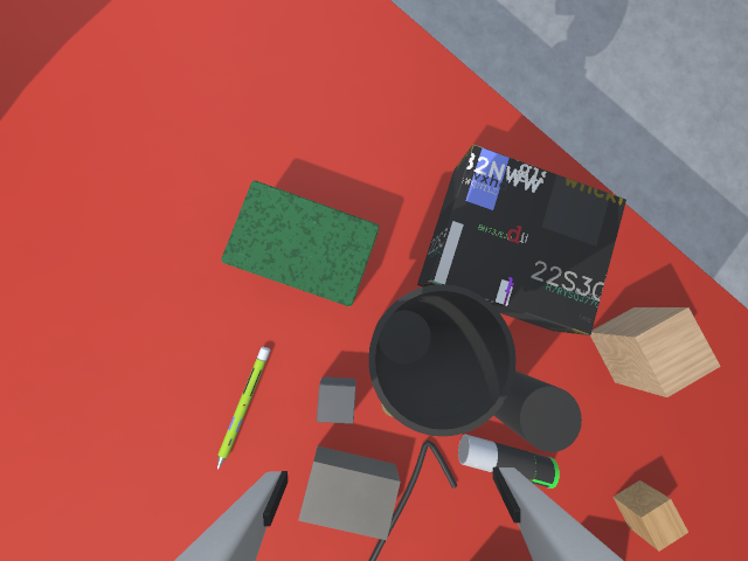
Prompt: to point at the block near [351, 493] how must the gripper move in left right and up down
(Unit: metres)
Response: 0.024 m left, 0.081 m down

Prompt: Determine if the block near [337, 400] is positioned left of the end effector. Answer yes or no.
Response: yes

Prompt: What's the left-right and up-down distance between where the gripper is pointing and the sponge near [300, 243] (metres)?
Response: 0.058 m left, 0.089 m up

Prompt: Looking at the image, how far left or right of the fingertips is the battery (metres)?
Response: 0.089 m right

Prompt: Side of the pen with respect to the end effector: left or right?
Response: left

